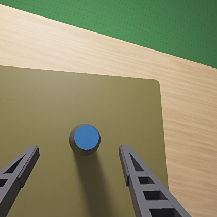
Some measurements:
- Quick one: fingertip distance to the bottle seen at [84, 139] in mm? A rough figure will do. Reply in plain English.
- Straight-line range from the fingertips to the bottle seen at [84, 139]: 92 mm.
